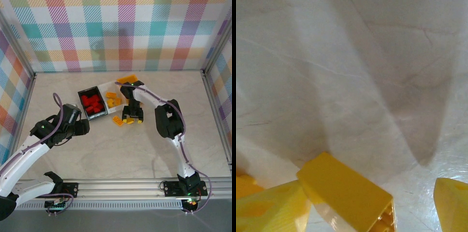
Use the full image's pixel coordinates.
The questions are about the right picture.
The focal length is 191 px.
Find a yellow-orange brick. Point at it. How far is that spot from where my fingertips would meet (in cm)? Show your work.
Where the fingertips would meet: at (372, 188), depth ≈ 9.3 cm
Yellow-orange brick: at (345, 191), depth ≈ 7.4 cm
Ahead = object depth − fingertip depth = 7.4 − 9.3 = -1.9 cm
Right of the fingertips ≈ -1.1 cm
Down from the fingertips ≈ -0.6 cm
Straight-line distance = √(ahead² + right² + down²) = √((-1.9)² + (-1.1)² + (-0.6)²) = 2.3 cm
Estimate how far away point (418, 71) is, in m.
0.063
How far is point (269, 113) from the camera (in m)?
0.075
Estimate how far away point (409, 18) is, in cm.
5.4
